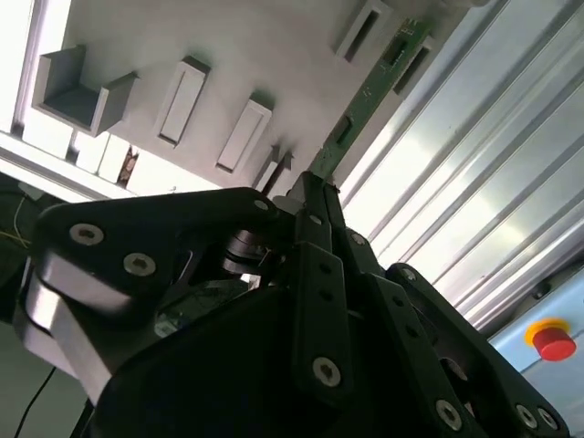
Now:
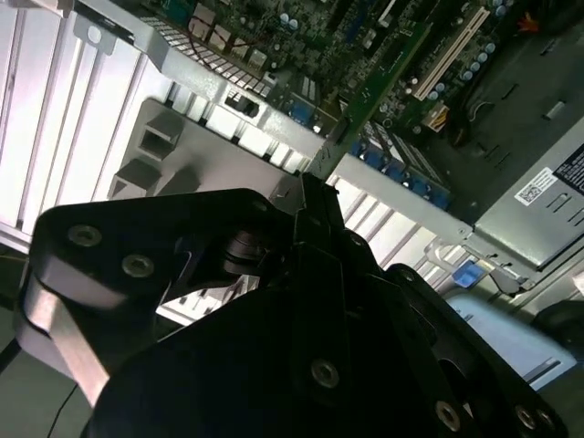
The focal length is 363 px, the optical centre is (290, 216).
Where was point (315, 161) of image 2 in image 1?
moved
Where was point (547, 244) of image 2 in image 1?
out of view
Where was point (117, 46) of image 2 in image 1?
out of view
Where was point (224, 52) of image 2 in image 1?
out of view
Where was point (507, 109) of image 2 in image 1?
out of view
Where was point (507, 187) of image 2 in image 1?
out of view
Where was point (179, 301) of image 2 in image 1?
hidden
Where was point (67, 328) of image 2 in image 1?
on the gripper
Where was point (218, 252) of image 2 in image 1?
on the gripper
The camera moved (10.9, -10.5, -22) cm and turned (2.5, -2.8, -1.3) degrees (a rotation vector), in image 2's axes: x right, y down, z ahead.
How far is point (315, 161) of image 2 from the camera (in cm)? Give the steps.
In image 1: it moved, so can't triangulate
Depth by eye ~ 17.8 cm
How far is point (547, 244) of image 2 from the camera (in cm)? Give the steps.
In image 1: out of view, so can't triangulate
Depth by eye ~ 24.9 cm
